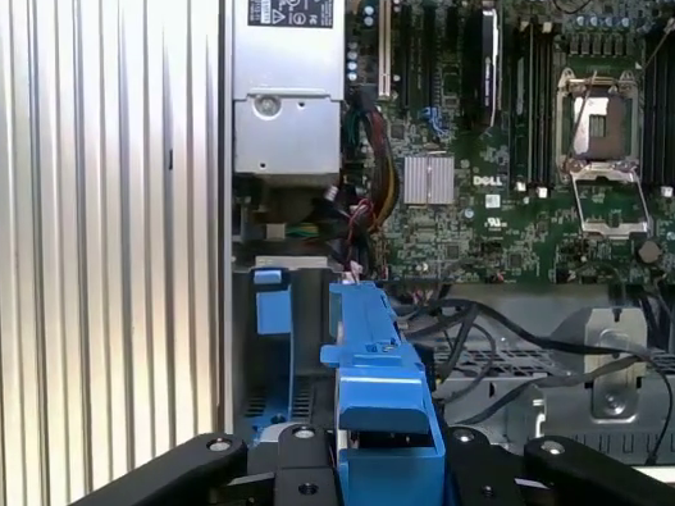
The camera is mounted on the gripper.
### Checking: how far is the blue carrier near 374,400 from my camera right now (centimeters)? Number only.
11.4

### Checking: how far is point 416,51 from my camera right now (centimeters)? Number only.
45.4

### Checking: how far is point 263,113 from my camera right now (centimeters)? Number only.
30.6

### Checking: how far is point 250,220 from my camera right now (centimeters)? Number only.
34.3

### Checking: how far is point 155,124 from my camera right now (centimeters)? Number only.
47.0

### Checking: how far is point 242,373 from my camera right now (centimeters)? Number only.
38.2

